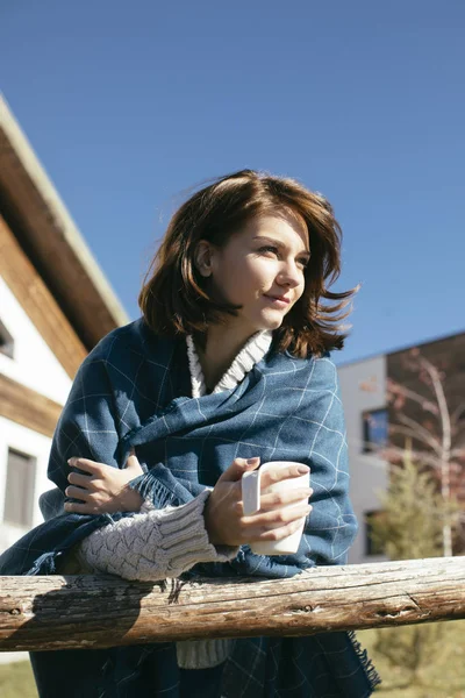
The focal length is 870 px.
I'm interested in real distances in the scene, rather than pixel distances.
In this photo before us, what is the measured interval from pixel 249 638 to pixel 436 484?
15.2 metres

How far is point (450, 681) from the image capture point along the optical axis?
27.9ft

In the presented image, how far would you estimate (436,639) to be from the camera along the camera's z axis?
8.94 metres

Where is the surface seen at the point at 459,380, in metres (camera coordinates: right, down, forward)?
(5.09, 0.72, 19.45)

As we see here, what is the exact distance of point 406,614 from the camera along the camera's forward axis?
2.25 m

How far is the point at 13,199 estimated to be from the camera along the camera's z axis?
25.3ft

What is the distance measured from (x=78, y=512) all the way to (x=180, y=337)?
0.61 meters

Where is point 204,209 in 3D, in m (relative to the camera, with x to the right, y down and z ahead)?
(-0.09, -0.42, 2.60)

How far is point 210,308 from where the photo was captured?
2521 mm

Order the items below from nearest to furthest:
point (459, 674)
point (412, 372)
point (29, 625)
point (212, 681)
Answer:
point (29, 625), point (212, 681), point (459, 674), point (412, 372)

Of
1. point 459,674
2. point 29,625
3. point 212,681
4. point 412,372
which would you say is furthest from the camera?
point 412,372

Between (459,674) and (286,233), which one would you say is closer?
(286,233)

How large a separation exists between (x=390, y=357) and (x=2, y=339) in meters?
14.9

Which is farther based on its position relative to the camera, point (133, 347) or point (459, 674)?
point (459, 674)

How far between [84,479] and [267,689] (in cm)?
80

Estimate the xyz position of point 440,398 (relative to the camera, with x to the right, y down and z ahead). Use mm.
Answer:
(4113, 979, 17203)

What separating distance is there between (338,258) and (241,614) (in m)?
1.13

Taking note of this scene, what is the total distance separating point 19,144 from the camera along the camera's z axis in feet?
23.8

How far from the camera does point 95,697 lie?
2.16 m

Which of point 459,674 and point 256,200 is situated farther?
point 459,674

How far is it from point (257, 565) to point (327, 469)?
1.13 feet

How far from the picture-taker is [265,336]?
2.54 m

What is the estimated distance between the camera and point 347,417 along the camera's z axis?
22.5 m
